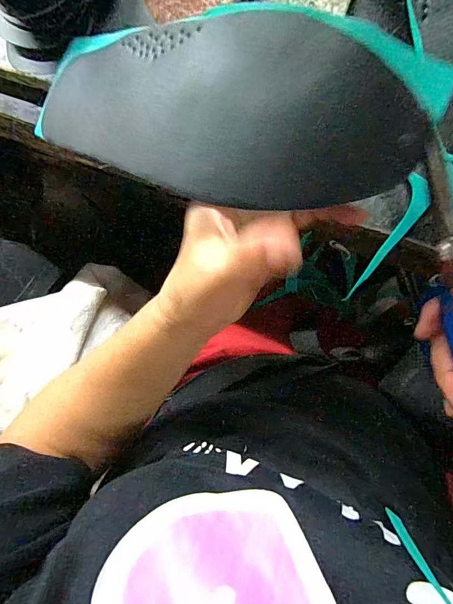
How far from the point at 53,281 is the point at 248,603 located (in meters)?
0.442

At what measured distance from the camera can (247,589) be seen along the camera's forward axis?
186 millimetres

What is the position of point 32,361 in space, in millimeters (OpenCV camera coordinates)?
(-230, 71, 460)

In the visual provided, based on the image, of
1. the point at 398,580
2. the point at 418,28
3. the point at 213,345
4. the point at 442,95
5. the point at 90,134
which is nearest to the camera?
the point at 442,95

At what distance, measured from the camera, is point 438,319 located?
0.230m

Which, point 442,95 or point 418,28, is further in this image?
point 418,28

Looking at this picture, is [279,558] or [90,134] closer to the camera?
[279,558]

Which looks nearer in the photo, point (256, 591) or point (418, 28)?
point (256, 591)

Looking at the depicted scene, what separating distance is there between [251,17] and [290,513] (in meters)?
0.268

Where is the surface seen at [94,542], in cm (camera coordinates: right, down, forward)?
(-6.7, 12.2, 19.5)

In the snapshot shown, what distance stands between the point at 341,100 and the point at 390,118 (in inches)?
1.00

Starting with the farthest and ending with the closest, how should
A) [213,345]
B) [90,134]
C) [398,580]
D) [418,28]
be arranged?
[213,345] → [418,28] → [90,134] → [398,580]

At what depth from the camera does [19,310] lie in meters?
0.453

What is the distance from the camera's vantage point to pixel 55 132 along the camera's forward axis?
263 millimetres

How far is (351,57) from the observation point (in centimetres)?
17.6

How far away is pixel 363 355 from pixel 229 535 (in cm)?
23.7

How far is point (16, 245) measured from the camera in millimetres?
486

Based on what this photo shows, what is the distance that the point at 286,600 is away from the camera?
0.617 feet

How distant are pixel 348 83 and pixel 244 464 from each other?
237 mm

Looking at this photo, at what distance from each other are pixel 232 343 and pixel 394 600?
0.915 feet

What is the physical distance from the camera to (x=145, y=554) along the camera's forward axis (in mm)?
190

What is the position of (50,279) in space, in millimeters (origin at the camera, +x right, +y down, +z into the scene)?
(-229, -30, 507)

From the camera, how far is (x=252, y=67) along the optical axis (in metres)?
0.185
